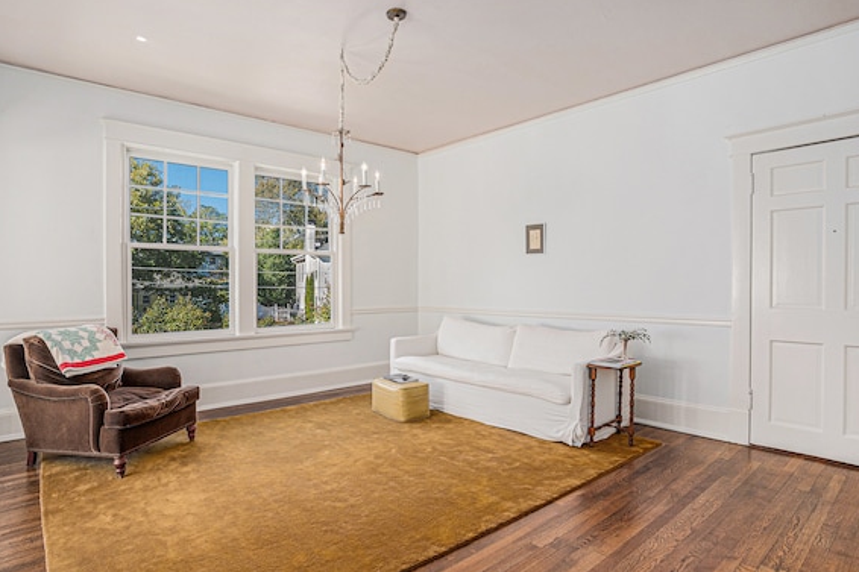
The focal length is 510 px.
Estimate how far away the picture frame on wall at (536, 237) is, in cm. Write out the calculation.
Edges: (534, 223), (535, 254)
Real span ≈ 30.8 cm
Apparent span = √((535 - 534)² + (254 - 223)²) = 31 px
Distance from the camera = focal length · real span / apparent span = 510 · 30.8 / 31 = 506.7 cm
